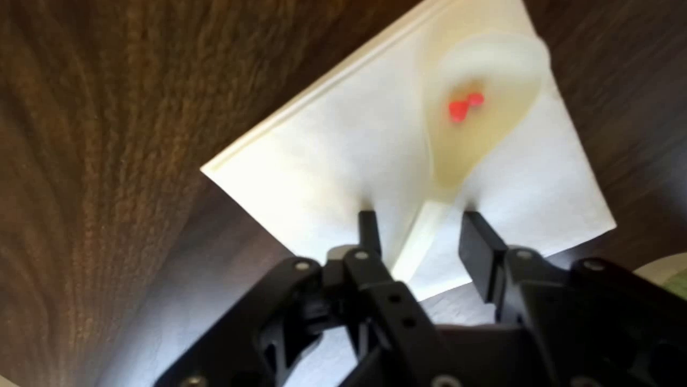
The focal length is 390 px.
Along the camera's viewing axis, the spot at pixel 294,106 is 13.9 cm out.
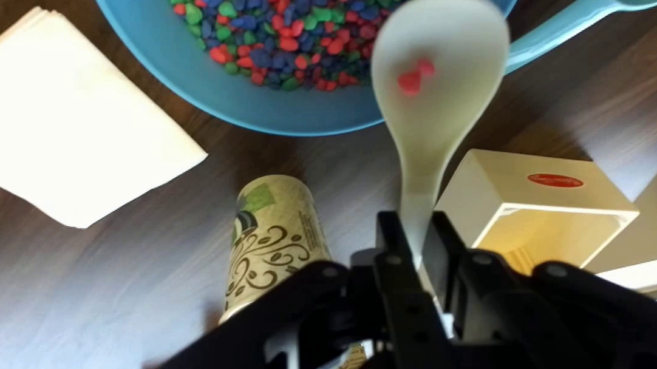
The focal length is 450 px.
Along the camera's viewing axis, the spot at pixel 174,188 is 33.2 cm out.
